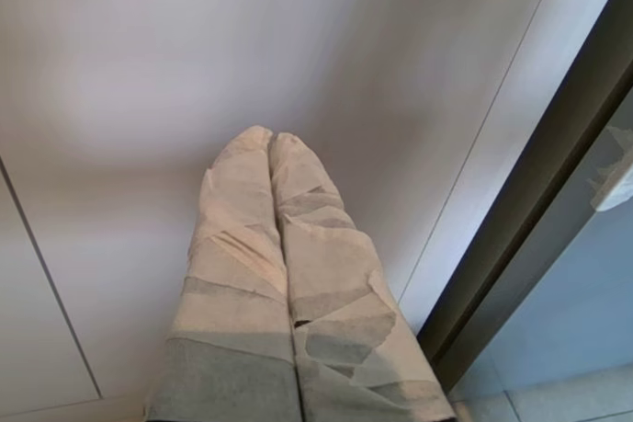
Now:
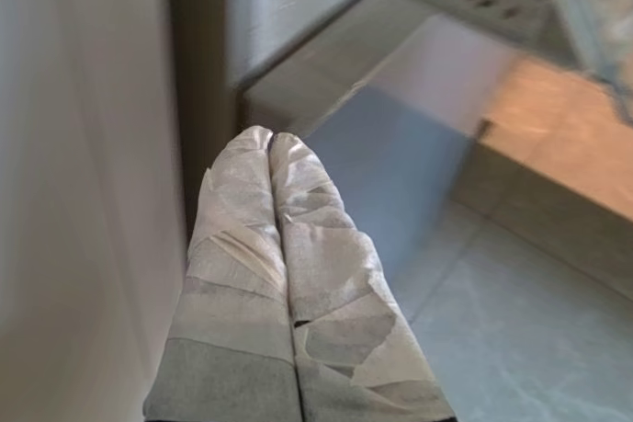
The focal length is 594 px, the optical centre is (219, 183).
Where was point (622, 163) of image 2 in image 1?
out of view
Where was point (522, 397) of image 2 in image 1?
out of view
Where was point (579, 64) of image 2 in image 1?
out of view
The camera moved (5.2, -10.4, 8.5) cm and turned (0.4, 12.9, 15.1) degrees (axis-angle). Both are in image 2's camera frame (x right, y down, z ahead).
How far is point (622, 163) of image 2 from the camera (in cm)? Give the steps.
In image 1: out of view, so can't triangulate
Estimated depth ~ 136.3 cm
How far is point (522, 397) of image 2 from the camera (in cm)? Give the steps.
In image 1: out of view, so can't triangulate
Estimated depth ~ 103.8 cm
